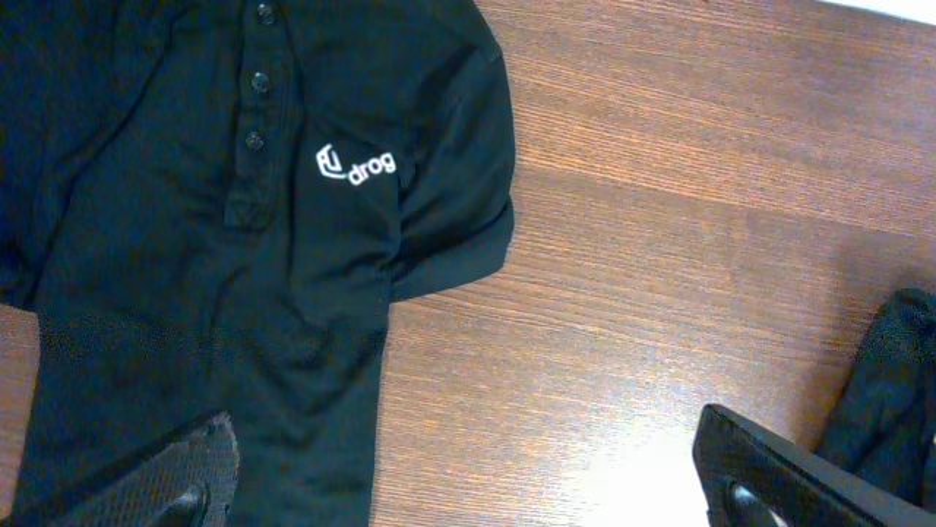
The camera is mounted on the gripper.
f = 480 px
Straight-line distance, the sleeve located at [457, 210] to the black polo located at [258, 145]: 0.127 meters.
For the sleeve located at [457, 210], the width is 0.061 meters.
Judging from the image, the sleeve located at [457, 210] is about 0.147 meters long.
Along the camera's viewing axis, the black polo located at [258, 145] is 0.287 meters out.
